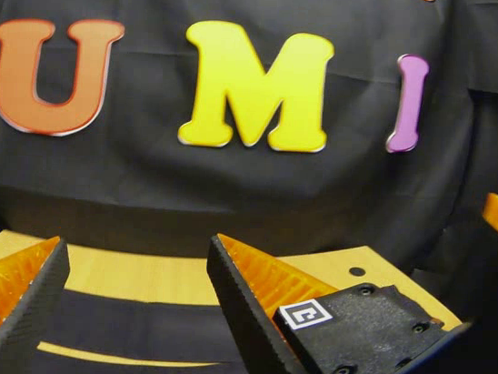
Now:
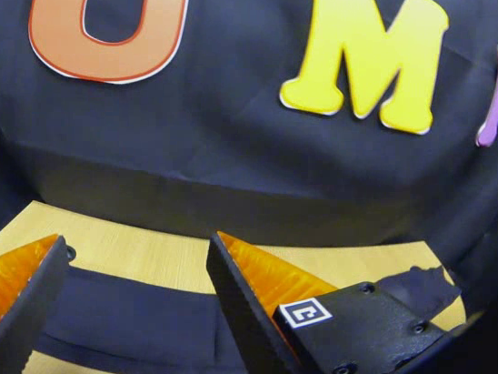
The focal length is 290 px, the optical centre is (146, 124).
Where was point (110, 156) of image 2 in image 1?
[59, 189]
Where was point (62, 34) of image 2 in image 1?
[19, 99]
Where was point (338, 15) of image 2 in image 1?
[220, 68]
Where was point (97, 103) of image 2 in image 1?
[47, 149]
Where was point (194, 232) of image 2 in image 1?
[134, 250]
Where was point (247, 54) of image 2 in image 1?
[151, 105]
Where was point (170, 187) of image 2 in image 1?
[107, 211]
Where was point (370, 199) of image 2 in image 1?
[283, 209]
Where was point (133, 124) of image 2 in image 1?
[74, 163]
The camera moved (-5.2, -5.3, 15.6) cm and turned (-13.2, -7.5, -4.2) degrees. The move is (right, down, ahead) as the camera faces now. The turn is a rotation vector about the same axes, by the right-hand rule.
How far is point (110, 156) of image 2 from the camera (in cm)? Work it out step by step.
Same point in image 1: (59, 189)
Lens distortion: too large to triangulate
Depth by eye ≈ 46.3 cm
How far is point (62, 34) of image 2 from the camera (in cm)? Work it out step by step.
Same point in image 1: (19, 99)
Lens distortion: too large to triangulate
Depth by eye ≈ 42.6 cm
